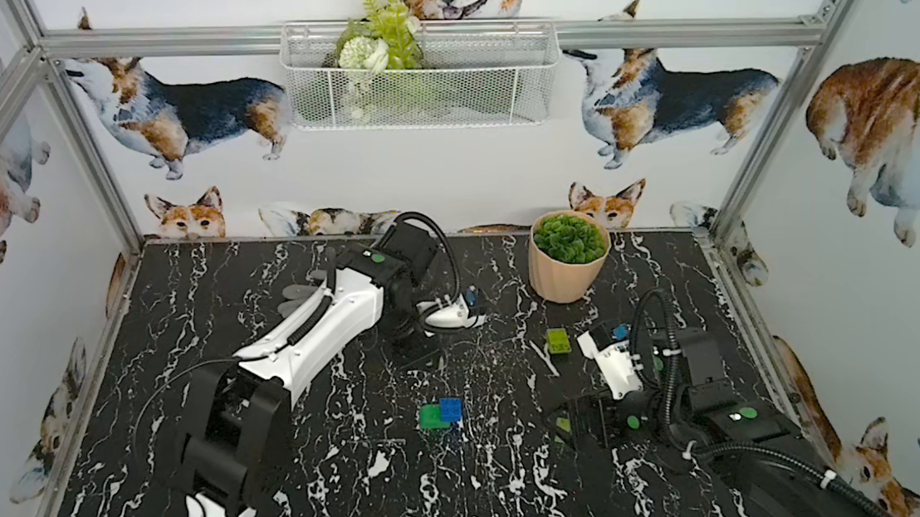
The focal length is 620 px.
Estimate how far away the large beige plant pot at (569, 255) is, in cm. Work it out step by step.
Real size ≈ 13.6 cm
Edge pixels: (529, 255), (609, 255)
Size in the image = 609 − 529 = 80 px
Distance from the camera = focal length × real size ÷ size in the image = 620 × 13.6 ÷ 80 = 105.4 cm
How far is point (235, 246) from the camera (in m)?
1.240
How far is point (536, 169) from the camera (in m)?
1.191
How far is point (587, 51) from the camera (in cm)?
100.0
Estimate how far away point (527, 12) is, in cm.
94.4
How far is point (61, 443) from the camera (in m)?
1.014
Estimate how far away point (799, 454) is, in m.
0.553
